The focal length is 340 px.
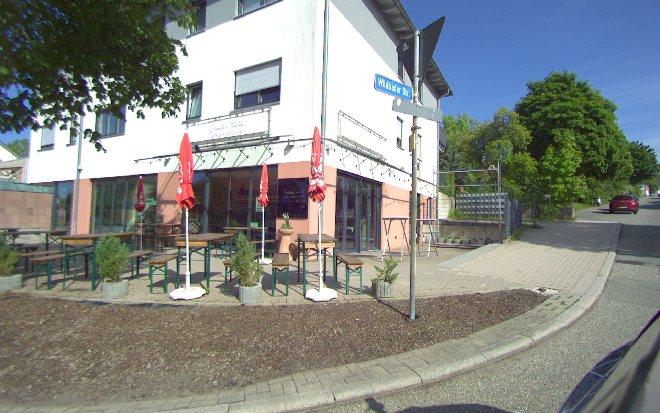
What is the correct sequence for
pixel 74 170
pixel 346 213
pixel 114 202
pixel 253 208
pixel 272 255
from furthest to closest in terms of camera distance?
pixel 74 170, pixel 114 202, pixel 346 213, pixel 253 208, pixel 272 255

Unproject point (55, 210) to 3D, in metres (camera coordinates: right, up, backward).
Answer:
(-13.12, -0.39, -16.56)

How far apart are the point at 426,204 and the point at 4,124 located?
16.1 meters

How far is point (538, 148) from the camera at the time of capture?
3010cm

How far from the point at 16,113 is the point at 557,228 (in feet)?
56.1

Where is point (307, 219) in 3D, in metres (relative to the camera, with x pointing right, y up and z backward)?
(-0.45, -0.40, -8.67)

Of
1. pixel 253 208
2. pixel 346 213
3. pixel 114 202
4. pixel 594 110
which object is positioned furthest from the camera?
pixel 594 110

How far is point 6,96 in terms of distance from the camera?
5.77 m

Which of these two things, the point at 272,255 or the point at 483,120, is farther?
the point at 483,120

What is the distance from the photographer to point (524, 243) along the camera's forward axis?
10526 millimetres

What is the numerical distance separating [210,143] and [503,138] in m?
21.8

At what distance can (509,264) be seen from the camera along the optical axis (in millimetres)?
7239

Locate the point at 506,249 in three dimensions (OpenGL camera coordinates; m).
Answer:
(5.07, -1.25, -9.56)

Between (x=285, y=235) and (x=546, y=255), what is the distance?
21.1ft

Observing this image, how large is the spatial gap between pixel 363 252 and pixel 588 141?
23.5 meters

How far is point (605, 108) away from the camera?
2497 cm

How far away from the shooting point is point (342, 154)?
1007cm

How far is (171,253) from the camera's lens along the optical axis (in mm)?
5409

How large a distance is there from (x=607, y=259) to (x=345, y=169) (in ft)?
22.0

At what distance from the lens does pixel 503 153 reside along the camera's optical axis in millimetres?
25267

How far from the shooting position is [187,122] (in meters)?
11.3

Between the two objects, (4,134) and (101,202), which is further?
(101,202)

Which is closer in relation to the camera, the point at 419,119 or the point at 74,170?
the point at 419,119
